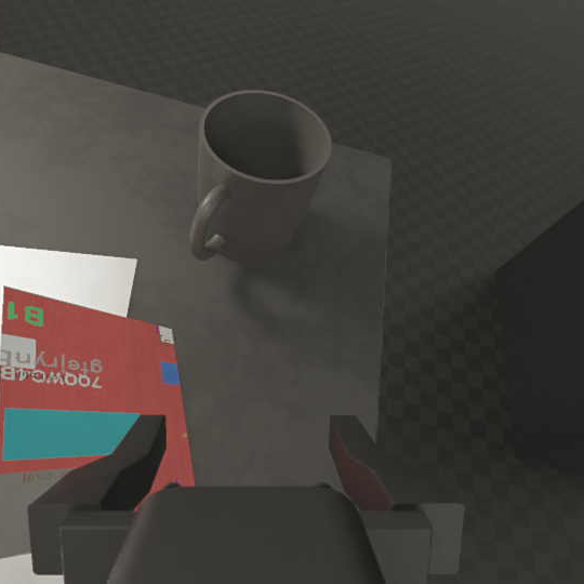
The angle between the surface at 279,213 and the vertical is 1 deg.
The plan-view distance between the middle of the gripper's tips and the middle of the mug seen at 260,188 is 18.2 centimeters.
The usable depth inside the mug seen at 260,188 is 8.5 centimeters.
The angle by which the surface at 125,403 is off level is 46 deg.
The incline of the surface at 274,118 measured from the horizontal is 90 deg.
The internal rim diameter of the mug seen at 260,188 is 7.8 centimeters.
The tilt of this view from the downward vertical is 32 deg.
